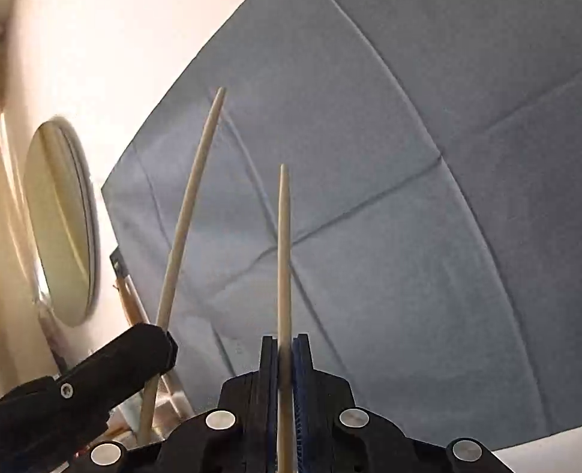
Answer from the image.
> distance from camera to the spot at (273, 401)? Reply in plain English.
In camera coordinates, the spot at (273, 401) has a depth of 88 mm.
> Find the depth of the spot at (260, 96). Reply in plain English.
The camera's distance to the spot at (260, 96) comes out to 421 mm.
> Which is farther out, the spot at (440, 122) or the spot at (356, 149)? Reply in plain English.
Of the pair the spot at (440, 122) and the spot at (356, 149), the one farther out is the spot at (356, 149).
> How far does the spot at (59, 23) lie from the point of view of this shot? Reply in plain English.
Along the camera's viewing axis, the spot at (59, 23) is 766 mm out.
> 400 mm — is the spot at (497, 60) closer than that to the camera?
Yes.
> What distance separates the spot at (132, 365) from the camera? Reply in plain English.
In camera coordinates, the spot at (132, 365) has a depth of 113 mm.
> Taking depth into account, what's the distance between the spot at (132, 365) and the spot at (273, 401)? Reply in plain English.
Straight-line distance, the spot at (132, 365) to the spot at (273, 401): 56 mm.
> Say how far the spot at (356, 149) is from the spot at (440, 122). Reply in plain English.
The Euclidean distance from the spot at (356, 149) to the spot at (440, 122) measures 91 mm.
